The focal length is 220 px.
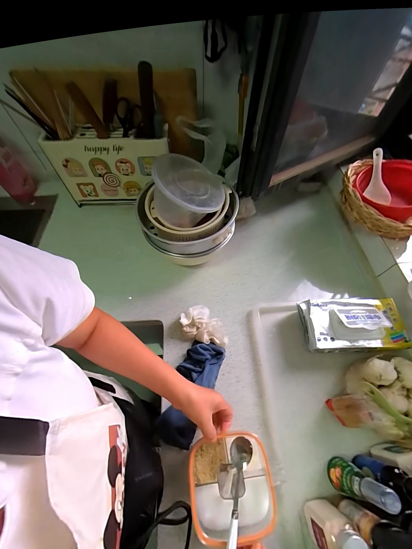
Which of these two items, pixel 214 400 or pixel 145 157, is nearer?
pixel 214 400

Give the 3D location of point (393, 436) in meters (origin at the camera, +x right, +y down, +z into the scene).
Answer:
(0.370, 0.318, 0.427)

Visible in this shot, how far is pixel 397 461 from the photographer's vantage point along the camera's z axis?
1.248 feet

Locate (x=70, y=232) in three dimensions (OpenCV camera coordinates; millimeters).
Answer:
(-576, -179, 922)

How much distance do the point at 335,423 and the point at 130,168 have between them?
0.830 m

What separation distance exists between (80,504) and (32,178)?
3.161 ft

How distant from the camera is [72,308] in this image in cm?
25.4

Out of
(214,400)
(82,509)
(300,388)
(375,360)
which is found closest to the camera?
(82,509)

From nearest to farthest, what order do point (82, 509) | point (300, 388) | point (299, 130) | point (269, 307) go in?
point (82, 509) < point (300, 388) < point (269, 307) < point (299, 130)

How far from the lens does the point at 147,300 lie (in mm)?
622

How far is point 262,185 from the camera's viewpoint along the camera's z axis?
588 mm

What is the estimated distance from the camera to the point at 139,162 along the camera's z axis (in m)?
0.642

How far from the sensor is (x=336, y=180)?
77.5cm

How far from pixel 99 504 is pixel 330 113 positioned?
1055 millimetres

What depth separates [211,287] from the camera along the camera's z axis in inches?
25.07

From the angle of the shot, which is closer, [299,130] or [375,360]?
[375,360]

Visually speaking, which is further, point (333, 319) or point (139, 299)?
point (139, 299)

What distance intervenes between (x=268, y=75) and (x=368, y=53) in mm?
465

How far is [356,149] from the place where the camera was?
0.689 meters

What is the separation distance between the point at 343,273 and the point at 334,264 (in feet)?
0.129

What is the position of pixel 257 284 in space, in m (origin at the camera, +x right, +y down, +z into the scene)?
(0.153, 0.030, 0.646)

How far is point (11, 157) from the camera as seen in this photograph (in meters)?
0.715

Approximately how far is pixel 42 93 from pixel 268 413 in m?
0.909
